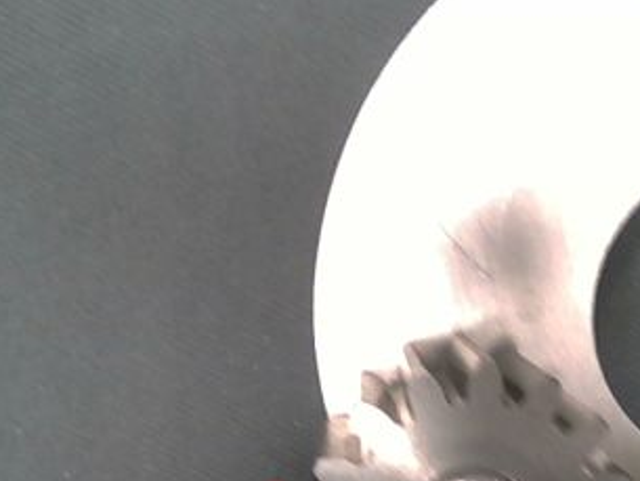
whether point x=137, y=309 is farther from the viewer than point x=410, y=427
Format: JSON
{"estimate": true}

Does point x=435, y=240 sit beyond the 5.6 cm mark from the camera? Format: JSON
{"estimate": true}

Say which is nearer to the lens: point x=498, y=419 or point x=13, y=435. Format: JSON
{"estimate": "point x=498, y=419"}

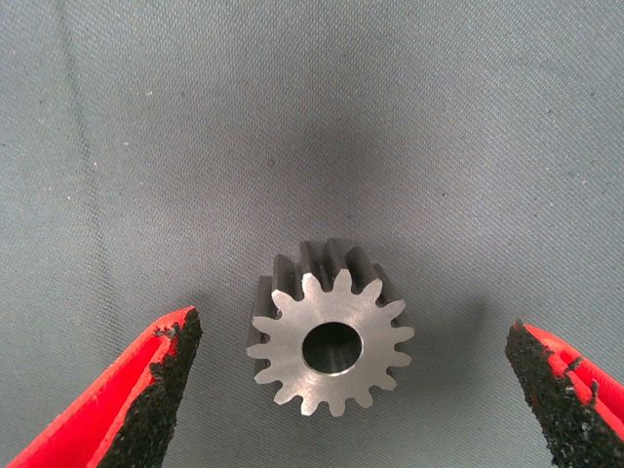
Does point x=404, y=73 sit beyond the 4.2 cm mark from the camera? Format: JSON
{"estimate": true}

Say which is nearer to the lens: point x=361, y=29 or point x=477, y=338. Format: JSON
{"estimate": "point x=361, y=29"}

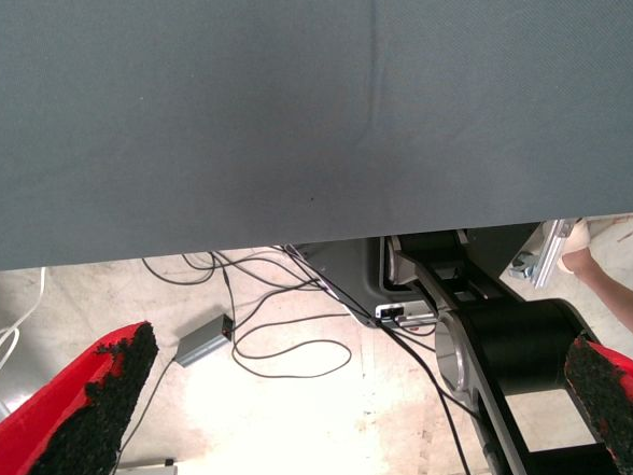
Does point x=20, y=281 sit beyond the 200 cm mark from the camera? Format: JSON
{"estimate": false}

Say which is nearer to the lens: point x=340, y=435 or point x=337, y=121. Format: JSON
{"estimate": "point x=337, y=121"}

